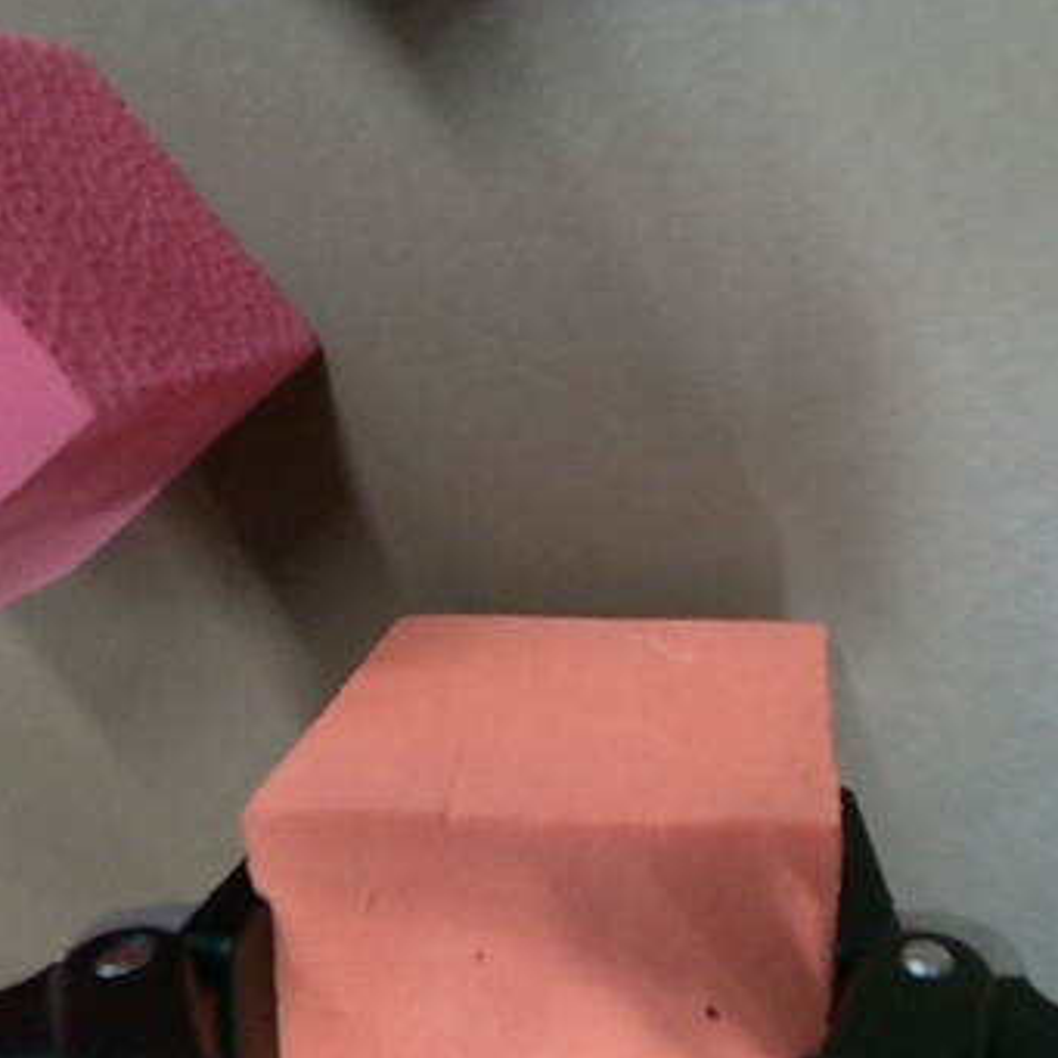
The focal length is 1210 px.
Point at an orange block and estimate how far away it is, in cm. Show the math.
Position in the image: (550, 842)
Endpoints: (262, 888), (836, 888)
Size in pixels = 836 − 262 = 574 px
Real size ≈ 5.9 cm
Distance = focal length × real size / size in pixels = 1210 × 5.9 / 574 = 12.4 cm
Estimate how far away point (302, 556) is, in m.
0.194
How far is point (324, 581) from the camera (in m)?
0.194
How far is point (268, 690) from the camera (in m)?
0.199
